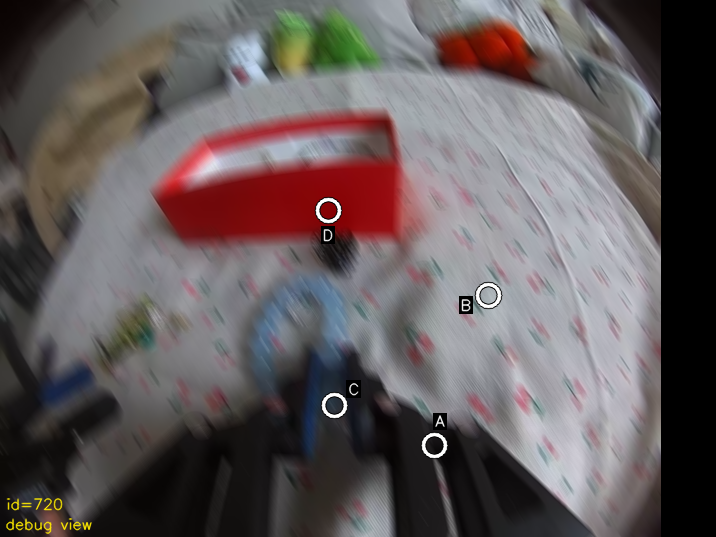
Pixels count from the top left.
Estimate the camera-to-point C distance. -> 10.6 centimetres.
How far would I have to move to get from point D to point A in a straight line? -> I get 13.3 centimetres.
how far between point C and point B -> Approximately 10.1 centimetres.
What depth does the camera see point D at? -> About 14.9 centimetres.
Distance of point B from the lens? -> Roughly 12.3 centimetres.
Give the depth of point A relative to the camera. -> 6.4 centimetres.
